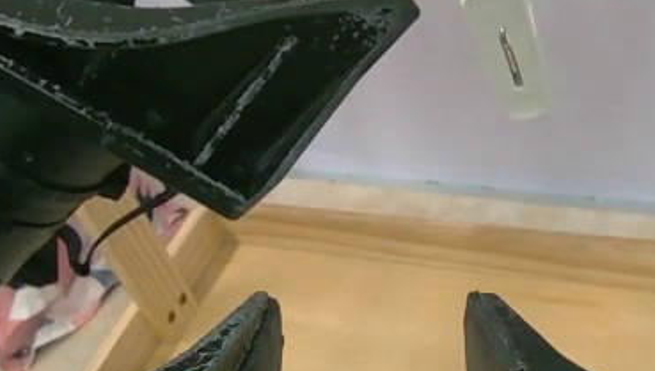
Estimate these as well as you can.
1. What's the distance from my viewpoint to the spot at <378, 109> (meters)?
About 0.781 m.
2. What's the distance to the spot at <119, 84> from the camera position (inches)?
It's roughly 8.7 in from the lens.
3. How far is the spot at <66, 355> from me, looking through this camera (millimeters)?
Maybe 739 mm.
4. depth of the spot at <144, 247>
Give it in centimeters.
It's about 67.4 cm away.
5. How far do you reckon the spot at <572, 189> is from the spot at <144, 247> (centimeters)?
About 40.5 cm.
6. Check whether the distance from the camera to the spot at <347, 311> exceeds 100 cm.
No
